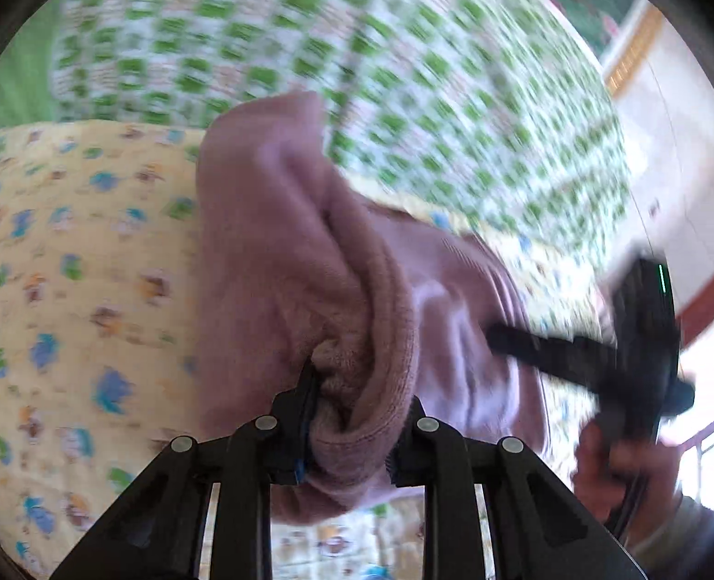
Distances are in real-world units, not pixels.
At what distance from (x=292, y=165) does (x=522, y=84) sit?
0.333 metres

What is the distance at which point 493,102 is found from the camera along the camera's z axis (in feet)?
0.866

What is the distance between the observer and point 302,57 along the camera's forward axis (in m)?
0.207

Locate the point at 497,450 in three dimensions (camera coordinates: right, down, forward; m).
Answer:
(0.041, 0.046, 0.065)

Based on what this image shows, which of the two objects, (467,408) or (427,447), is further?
(467,408)

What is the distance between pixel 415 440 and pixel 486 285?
10.16 inches

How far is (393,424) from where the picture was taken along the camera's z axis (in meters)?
0.077

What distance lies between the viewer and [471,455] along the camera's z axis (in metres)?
0.067

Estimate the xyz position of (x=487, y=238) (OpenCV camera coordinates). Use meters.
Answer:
(0.204, -0.081, 0.406)

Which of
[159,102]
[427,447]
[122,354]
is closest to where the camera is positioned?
[427,447]

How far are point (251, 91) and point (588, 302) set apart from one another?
745 mm

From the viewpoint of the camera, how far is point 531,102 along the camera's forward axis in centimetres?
26.3

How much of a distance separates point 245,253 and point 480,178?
13.46 inches

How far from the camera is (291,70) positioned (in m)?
0.218

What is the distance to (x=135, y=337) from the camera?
154 mm

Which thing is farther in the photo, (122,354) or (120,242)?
(120,242)

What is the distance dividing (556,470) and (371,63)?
52.5cm

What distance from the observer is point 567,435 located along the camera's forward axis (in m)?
0.289

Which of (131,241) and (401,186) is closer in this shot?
(131,241)

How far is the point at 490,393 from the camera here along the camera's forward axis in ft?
0.769

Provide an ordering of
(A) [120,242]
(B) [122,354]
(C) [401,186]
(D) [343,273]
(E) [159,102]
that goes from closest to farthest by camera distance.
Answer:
(D) [343,273], (B) [122,354], (A) [120,242], (E) [159,102], (C) [401,186]

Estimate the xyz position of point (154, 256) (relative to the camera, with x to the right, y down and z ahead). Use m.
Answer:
(-0.162, -0.029, 0.185)

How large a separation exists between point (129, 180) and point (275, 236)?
0.209 meters
